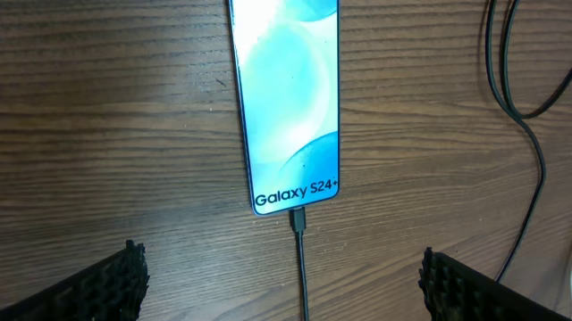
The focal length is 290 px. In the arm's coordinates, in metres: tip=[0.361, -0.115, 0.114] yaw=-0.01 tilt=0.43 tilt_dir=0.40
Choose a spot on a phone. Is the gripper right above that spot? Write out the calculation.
Phone: pixel (284, 29)
Where the gripper would land: (217, 161)
Error right in the picture ≈ 0.046 m
Error up in the picture ≈ 0.087 m
Picture right, in the arm's axes = (cos(yaw), sin(yaw)) = (cos(-0.01), sin(-0.01)) = (1.000, -0.010)
Picture up, in the arm's axes = (-sin(yaw), cos(yaw)) = (0.010, 1.000)
Move = error right × picture right + error up × picture up = 0.046 × (1.000, -0.010) + 0.087 × (0.010, 1.000) = (0.047, 0.087) m
Goal = tip + move = (0.361, -0.115) + (0.047, 0.087) = (0.408, -0.028) m
Length of the move = √(0.047² + 0.087²) = 0.099 m
Lined up (within 0.02 m)? 0.099 ≥ 0.02, so no
